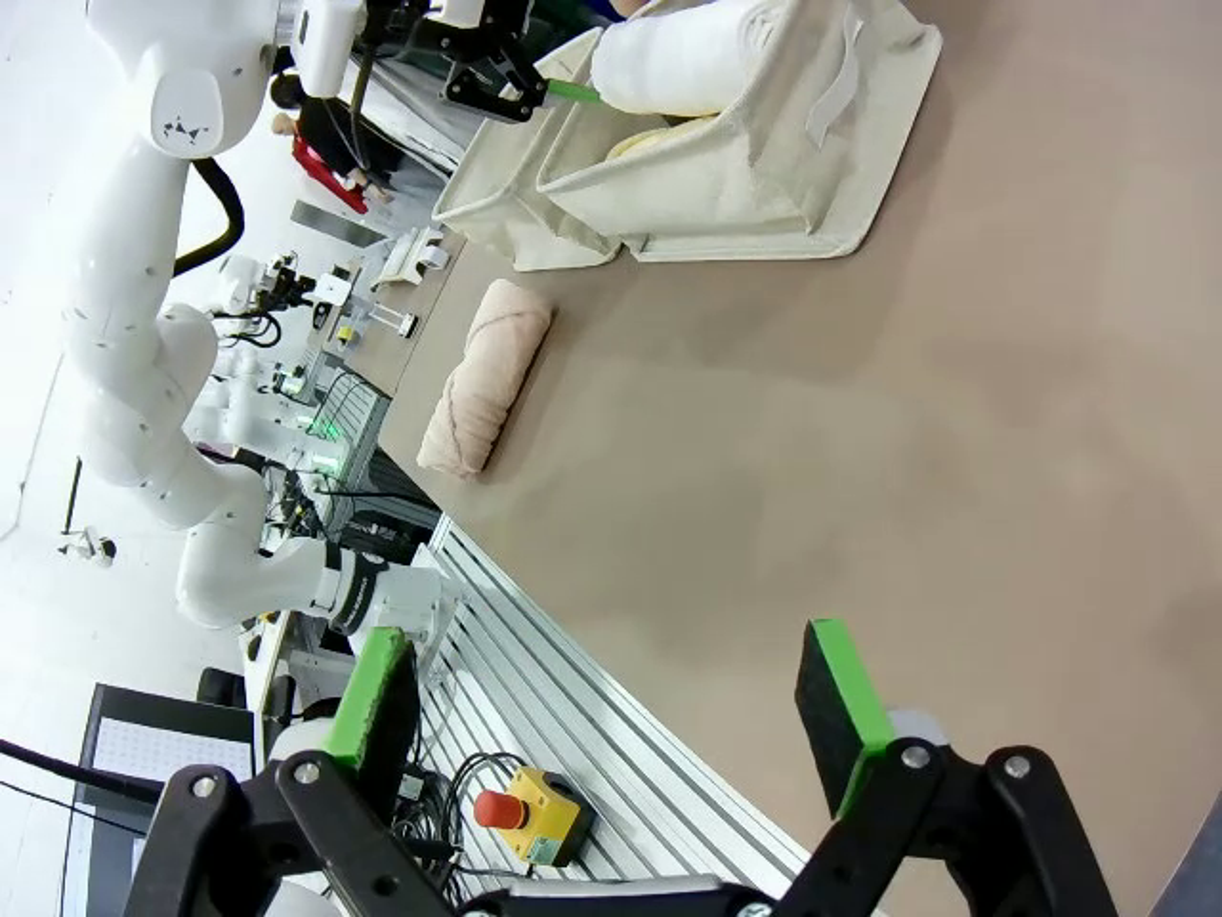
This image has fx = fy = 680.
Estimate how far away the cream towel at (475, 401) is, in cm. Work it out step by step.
True span ≈ 20.7 cm
Endpoints: (445, 470), (525, 291)
Apparent span = sqrt((525 - 445)^2 + (470 - 291)^2) = 196 px
Depth = focal length * true span / apparent span = 680 * 20.7 / 196 = 71.8 cm
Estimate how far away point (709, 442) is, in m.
0.459
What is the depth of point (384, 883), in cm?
7.1
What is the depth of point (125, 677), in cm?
354.3
